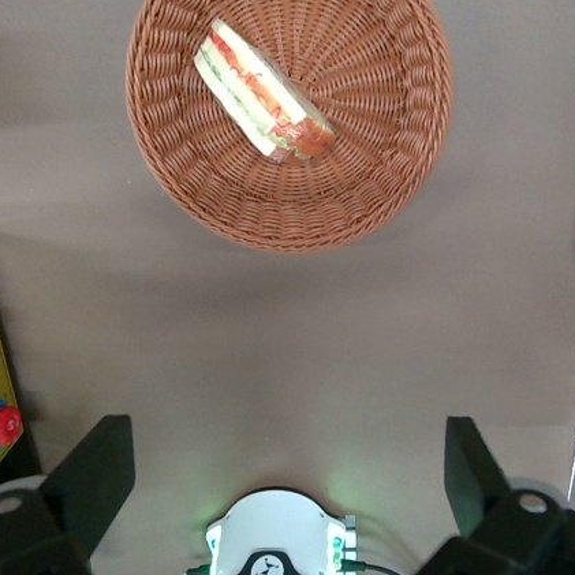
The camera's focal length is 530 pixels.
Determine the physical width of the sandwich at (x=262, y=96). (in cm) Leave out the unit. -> 5.4
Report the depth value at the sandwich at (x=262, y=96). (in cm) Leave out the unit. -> 43.1
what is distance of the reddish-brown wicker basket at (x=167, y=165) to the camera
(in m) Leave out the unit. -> 0.506
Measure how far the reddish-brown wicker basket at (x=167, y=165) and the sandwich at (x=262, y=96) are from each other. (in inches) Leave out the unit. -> 5.3
